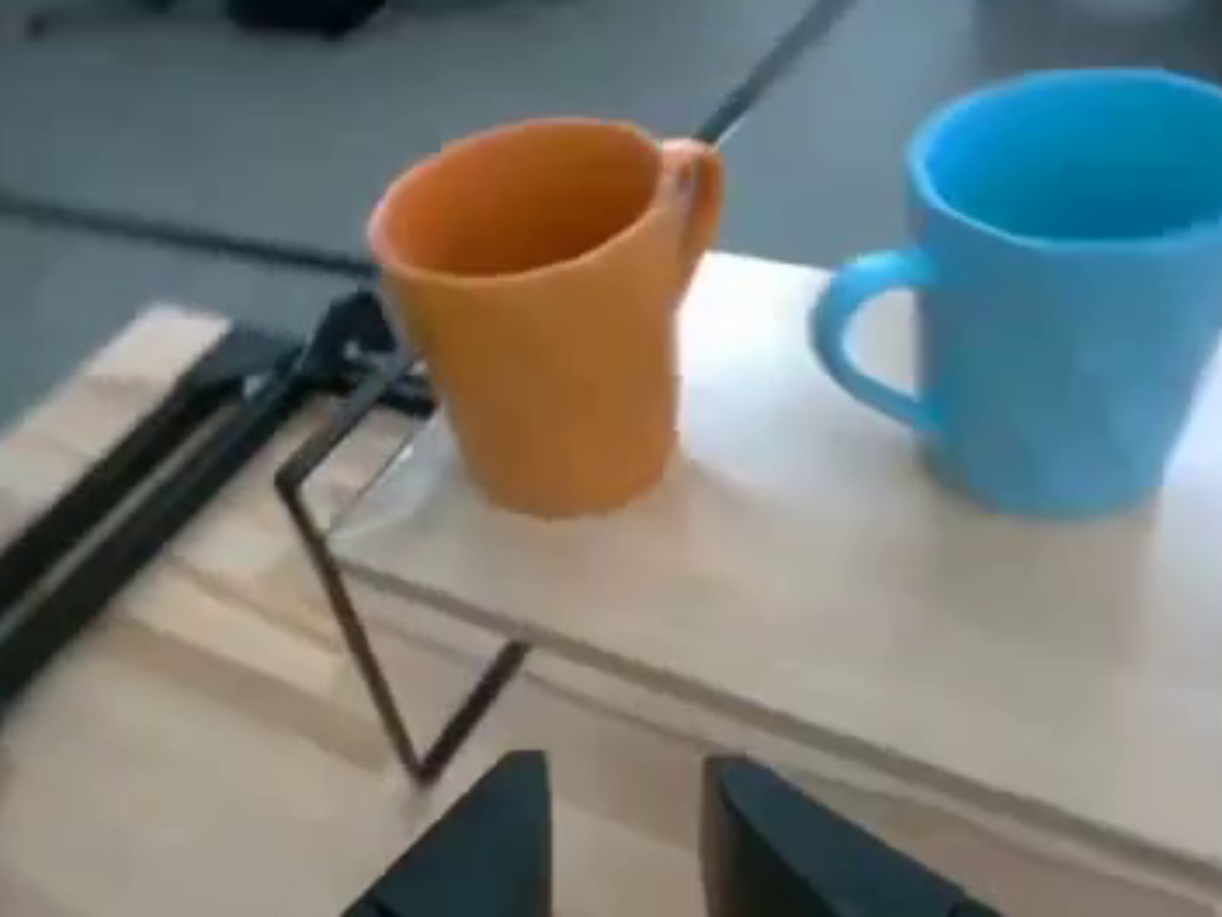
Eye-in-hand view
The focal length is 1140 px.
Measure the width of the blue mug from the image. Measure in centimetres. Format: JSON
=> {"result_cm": 8.3}
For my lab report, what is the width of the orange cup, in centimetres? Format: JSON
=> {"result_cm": 8.6}
